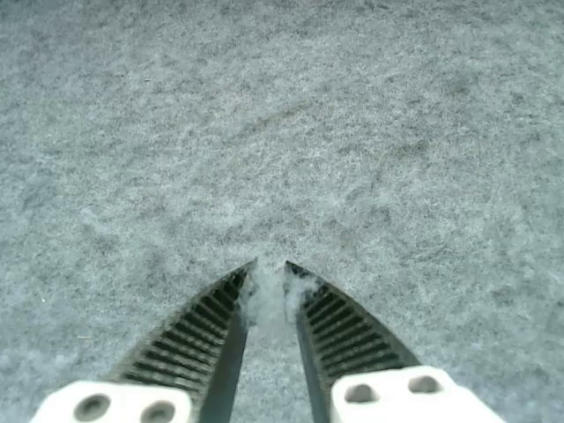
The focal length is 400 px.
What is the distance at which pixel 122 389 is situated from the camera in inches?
2.97

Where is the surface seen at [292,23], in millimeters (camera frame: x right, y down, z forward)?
(6, -109, 234)

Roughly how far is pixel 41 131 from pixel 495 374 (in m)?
0.239

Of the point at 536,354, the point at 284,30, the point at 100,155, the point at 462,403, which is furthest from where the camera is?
the point at 284,30

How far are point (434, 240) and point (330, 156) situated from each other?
0.061 m

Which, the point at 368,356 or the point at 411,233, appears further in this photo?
the point at 411,233

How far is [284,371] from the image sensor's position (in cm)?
15.3

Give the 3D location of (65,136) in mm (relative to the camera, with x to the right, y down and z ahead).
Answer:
(-113, -38, 208)

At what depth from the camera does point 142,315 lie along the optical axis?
6.51 inches

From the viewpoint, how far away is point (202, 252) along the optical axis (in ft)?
0.576

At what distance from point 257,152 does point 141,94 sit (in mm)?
76

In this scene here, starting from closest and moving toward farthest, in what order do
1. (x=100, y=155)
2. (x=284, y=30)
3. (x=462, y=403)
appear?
1. (x=462, y=403)
2. (x=100, y=155)
3. (x=284, y=30)

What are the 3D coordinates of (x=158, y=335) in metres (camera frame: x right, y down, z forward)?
(-0.030, 0.031, 0.097)

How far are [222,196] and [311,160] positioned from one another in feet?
0.151

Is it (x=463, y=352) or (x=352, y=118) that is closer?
(x=463, y=352)

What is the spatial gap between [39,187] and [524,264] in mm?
224

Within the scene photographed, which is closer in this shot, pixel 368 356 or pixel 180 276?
pixel 368 356

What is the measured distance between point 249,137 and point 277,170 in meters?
0.024

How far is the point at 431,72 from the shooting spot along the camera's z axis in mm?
212

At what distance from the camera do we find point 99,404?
0.242ft

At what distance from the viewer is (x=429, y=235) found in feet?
0.570

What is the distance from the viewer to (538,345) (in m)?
0.153

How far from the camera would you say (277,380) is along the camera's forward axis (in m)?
0.151
